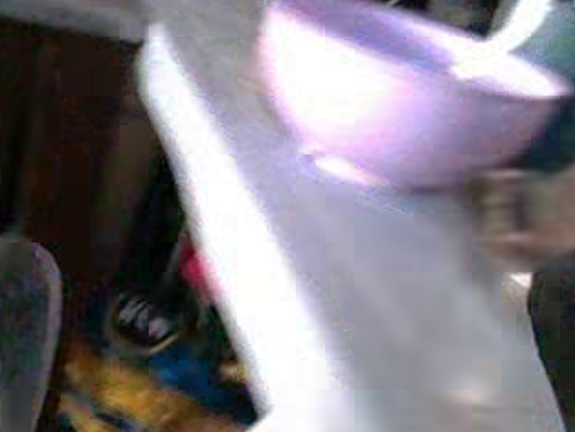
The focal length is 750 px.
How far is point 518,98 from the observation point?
0.934 feet

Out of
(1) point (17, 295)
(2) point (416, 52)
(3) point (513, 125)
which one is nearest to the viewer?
(1) point (17, 295)

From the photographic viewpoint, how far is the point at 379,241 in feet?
0.87

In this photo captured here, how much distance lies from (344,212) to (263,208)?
1.31 inches

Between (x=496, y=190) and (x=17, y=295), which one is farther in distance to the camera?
(x=496, y=190)

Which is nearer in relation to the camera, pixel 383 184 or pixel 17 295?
pixel 17 295

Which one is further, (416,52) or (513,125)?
(416,52)

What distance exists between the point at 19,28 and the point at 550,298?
1.459 feet

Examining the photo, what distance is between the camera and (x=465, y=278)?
0.855 ft

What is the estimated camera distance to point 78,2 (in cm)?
47.2

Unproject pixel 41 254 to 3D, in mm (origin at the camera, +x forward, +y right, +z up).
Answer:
(95, -32, -5)

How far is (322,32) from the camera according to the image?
10.79 inches

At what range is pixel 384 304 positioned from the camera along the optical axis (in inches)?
9.05

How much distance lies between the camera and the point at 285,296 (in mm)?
222

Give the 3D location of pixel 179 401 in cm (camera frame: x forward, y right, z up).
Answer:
(82.9, -12.4, -21.0)

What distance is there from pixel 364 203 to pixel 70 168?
298mm

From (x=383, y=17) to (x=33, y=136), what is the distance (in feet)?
0.84

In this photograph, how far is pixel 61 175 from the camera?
52.6 centimetres

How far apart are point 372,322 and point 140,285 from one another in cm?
77.1

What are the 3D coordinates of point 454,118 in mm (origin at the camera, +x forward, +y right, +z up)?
(278, 61, 36)

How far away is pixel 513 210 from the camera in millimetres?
314

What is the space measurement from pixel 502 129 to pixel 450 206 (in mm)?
40

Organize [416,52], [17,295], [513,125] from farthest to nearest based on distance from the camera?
[416,52]
[513,125]
[17,295]
